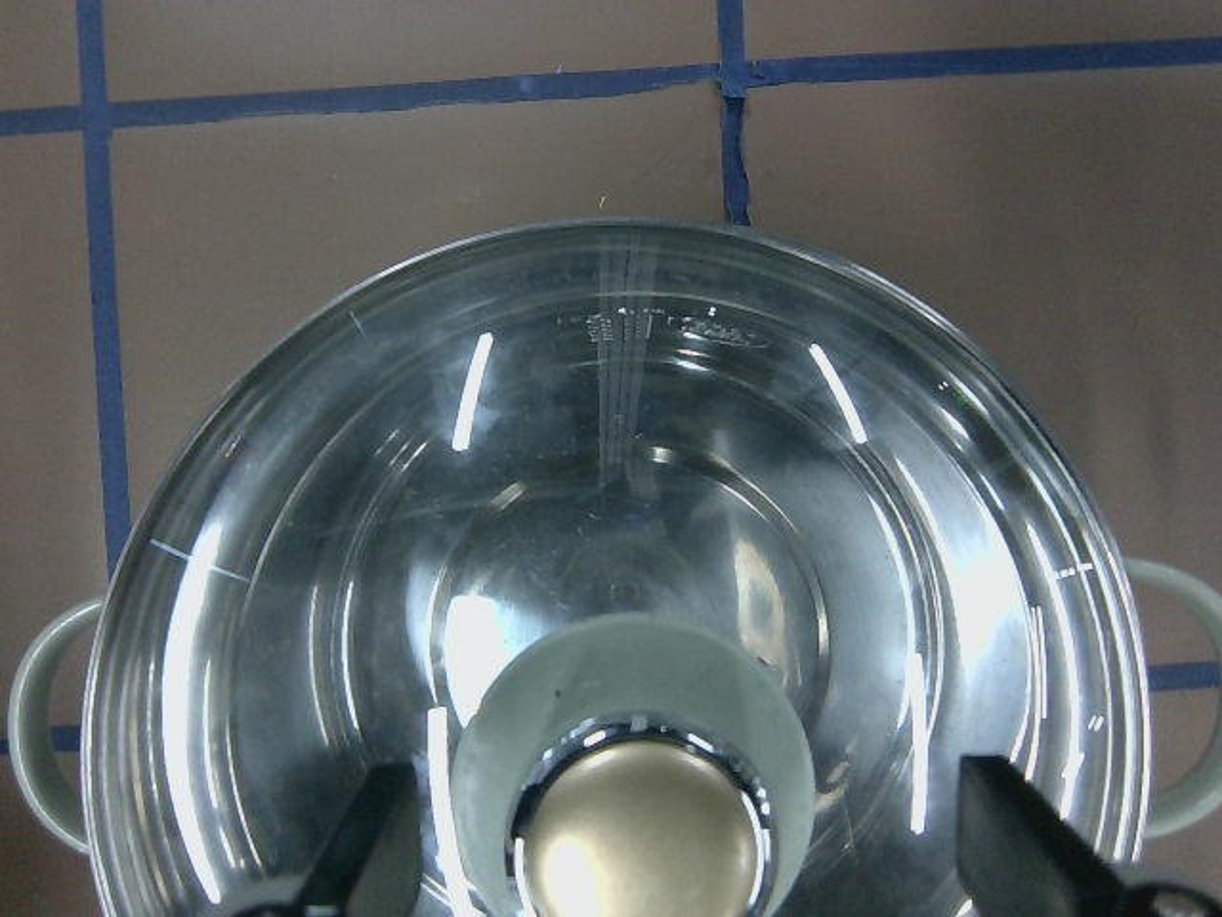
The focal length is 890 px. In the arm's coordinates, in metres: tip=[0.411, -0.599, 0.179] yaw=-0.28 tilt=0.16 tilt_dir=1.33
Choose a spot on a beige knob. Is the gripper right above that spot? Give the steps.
Beige knob: at (642, 831)
Where the gripper would land: (680, 778)
Error right in the picture ≈ -0.007 m
Error up in the picture ≈ -0.003 m
Picture right, in the arm's axes = (cos(yaw), sin(yaw)) = (cos(-0.28), sin(-0.28)) = (0.961, -0.276)
Picture up, in the arm's axes = (-sin(yaw), cos(yaw)) = (0.276, 0.961)
Move = error right * picture right + error up * picture up = -0.007 * (0.961, -0.276) + (-0.003) * (0.276, 0.961) = (-0.008, -0.001) m
New position = tip + move = (0.411, -0.599) + (-0.008, -0.001) = (0.403, -0.600) m
Distance to move = sqrt((-0.008)^2 + (-0.001)^2) = 0.008 m
Lined up (within 0.02 m)? 0.008 < 0.02, so yes
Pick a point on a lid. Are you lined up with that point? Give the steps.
Lid: at (545, 428)
Where the gripper would land: (680, 778)
Error right in the picture ≈ -0.034 m
Error up in the picture ≈ 0.074 m
Picture right, in the arm's axes = (cos(yaw), sin(yaw)) = (cos(-0.28), sin(-0.28)) = (0.961, -0.276)
Picture up, in the arm's axes = (-sin(yaw), cos(yaw)) = (0.276, 0.961)
Move = error right * picture right + error up * picture up = -0.034 * (0.961, -0.276) + 0.074 * (0.276, 0.961) = (-0.012, 0.080) m
New position = tip + move = (0.411, -0.599) + (-0.012, 0.080) = (0.399, -0.519) m
Distance to move = sqrt((-0.012)^2 + 0.080^2) = 0.081 m
Lined up (within 0.02 m)? 0.081 >= 0.02, so no
